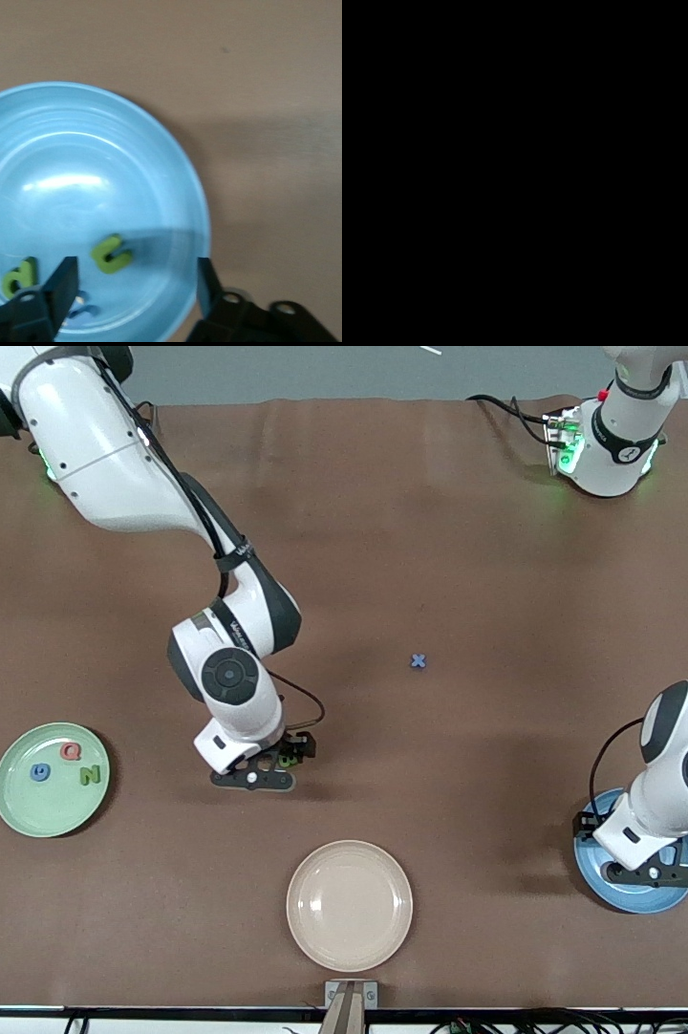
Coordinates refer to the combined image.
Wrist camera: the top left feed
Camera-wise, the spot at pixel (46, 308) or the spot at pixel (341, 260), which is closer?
the spot at pixel (46, 308)
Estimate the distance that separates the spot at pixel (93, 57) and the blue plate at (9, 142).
86 mm
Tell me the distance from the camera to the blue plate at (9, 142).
192 mm
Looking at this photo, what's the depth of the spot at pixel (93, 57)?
197 mm
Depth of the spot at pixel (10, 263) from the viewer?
201 mm
